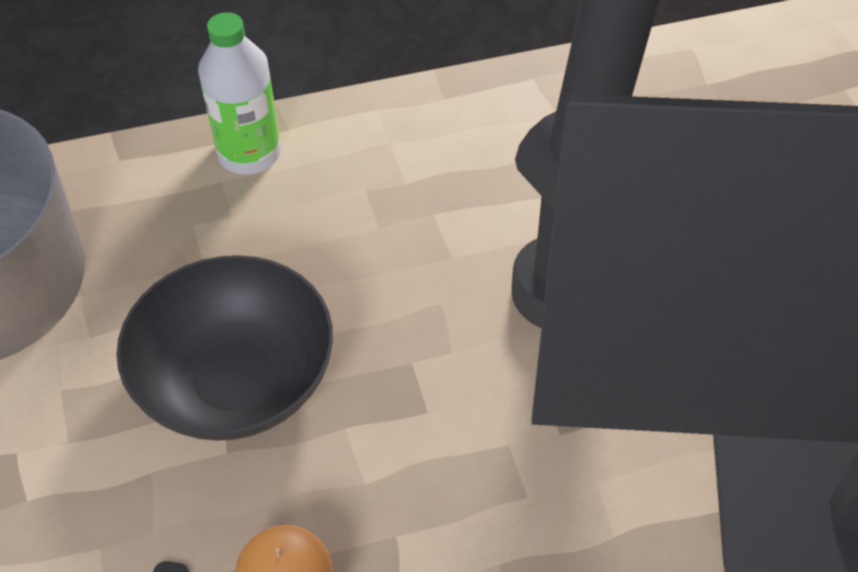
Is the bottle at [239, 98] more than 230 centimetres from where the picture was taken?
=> nope
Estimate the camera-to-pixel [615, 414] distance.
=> 84.4 centimetres
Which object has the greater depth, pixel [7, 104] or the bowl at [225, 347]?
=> pixel [7, 104]
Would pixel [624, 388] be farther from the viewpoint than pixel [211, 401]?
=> nope
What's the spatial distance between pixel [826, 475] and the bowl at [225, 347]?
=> 49.4 centimetres
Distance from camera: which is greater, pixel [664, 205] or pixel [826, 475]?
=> pixel [826, 475]
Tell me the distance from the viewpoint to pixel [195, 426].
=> 95.8 centimetres
